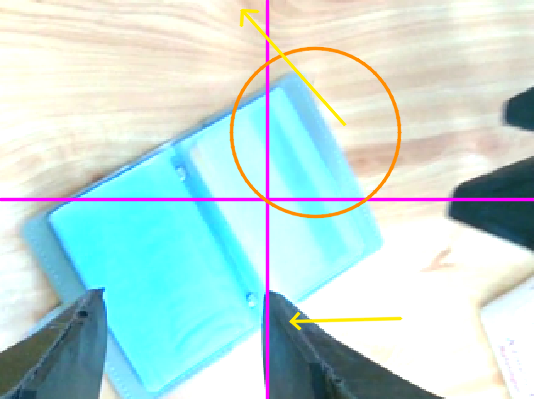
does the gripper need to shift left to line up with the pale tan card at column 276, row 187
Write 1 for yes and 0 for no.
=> 0
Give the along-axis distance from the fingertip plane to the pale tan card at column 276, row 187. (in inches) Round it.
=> Approx. 4 in
